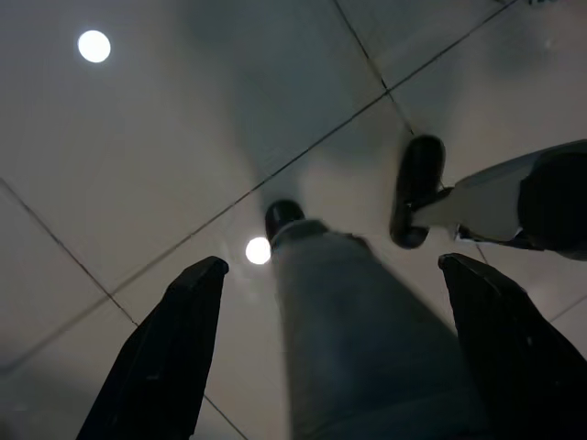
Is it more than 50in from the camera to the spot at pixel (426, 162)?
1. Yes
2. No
2. No
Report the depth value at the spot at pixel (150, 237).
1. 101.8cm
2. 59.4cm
2. 59.4cm
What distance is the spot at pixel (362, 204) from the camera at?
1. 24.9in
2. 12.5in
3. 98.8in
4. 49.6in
1. 24.9in
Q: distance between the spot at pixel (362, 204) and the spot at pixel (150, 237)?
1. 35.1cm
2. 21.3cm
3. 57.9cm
1. 35.1cm
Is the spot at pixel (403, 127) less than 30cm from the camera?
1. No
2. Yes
1. No
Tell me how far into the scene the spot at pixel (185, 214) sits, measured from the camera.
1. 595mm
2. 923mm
1. 595mm
